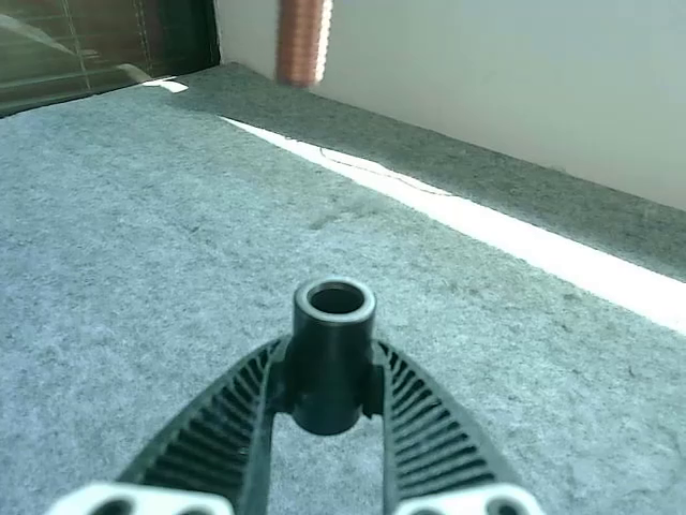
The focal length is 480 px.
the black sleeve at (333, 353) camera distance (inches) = 4.3
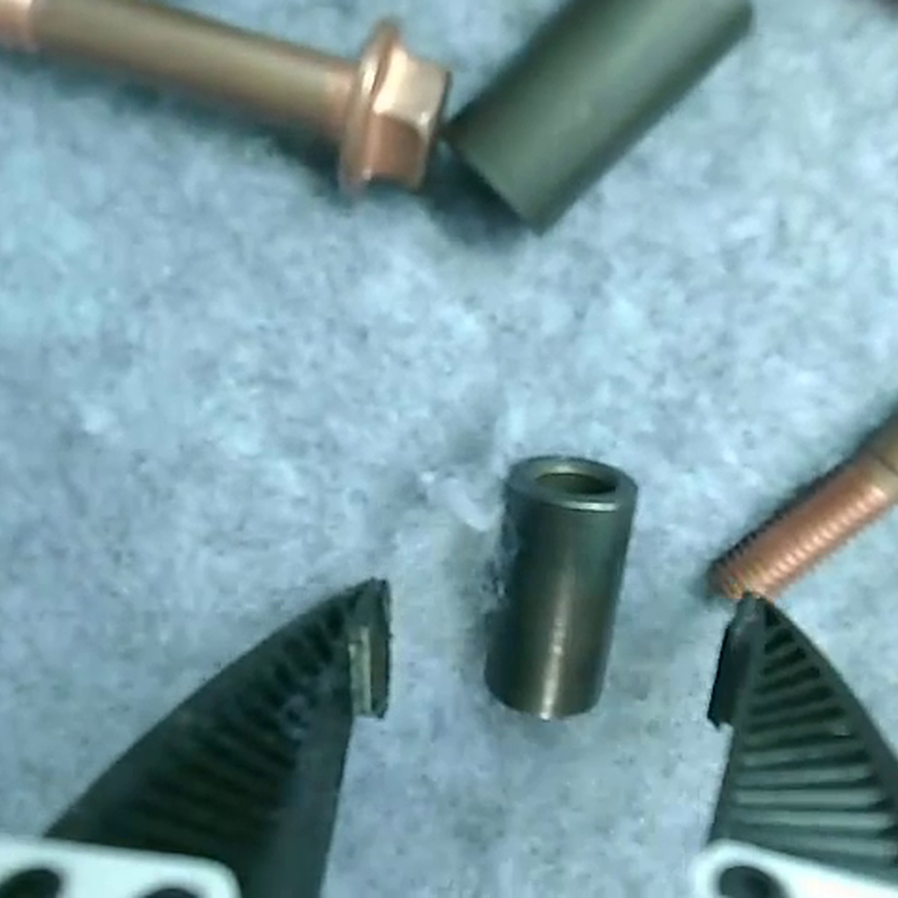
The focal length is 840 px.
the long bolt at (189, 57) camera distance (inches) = 3.8
